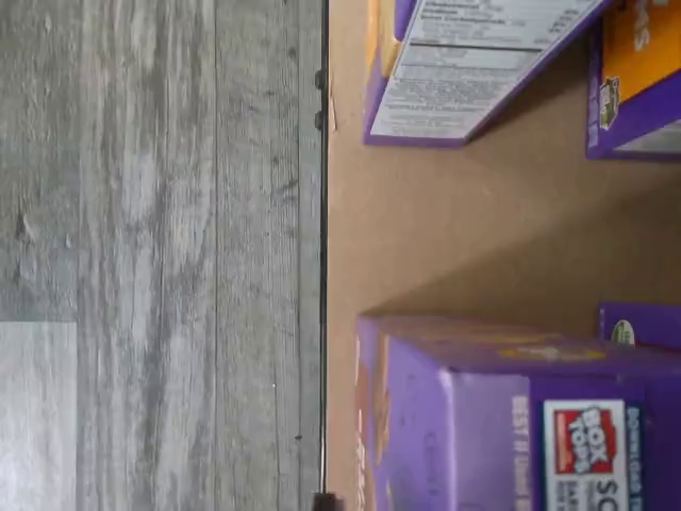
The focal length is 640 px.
Which of pixel (420, 433) and pixel (593, 324) is at the greater distance from the camera? Answer: Pixel (593, 324)
Does the gap between the lens and pixel (636, 482) exceed 50 millimeters? Write 1 for yes and 0 for no. Answer: 1
Report the depth value at pixel (526, 415). Answer: Roughly 99 millimeters
How much more distant than pixel (617, 163) is pixel (47, 253)? Answer: Roughly 57 millimeters
Pixel (204, 250) — depth? Answer: Roughly 364 millimeters
Tell me the distance between pixel (617, 163) and pixel (420, 433). Answer: Roughly 225 millimeters
